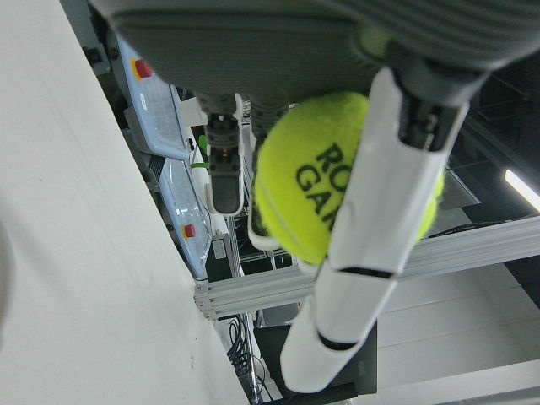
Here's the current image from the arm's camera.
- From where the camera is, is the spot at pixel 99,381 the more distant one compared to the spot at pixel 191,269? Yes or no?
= No.
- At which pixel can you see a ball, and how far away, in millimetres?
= 330,185, 94 millimetres
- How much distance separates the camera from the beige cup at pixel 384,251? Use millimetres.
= Beige cup not visible.
